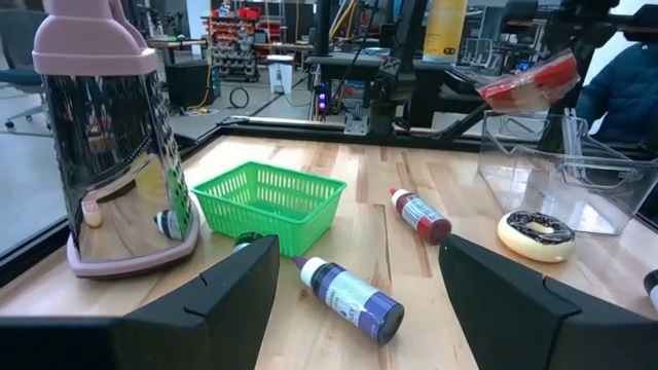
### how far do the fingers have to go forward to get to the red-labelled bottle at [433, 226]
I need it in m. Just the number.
0.249

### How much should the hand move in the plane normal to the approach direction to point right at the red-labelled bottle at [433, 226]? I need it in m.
right 0.106 / down 0.117

